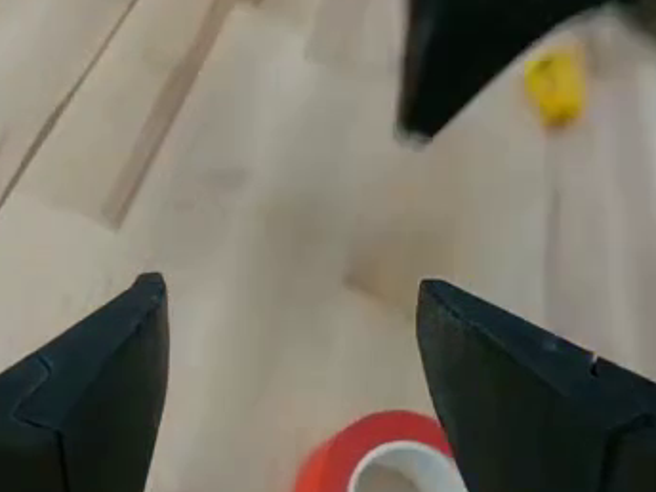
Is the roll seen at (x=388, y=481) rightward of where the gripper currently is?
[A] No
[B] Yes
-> B
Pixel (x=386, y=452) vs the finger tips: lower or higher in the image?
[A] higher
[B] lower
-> B
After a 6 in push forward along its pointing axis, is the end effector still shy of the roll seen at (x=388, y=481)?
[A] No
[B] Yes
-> A
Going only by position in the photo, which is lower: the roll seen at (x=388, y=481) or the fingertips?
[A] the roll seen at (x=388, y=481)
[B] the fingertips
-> A
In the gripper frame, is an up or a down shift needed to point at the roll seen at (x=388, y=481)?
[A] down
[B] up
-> A
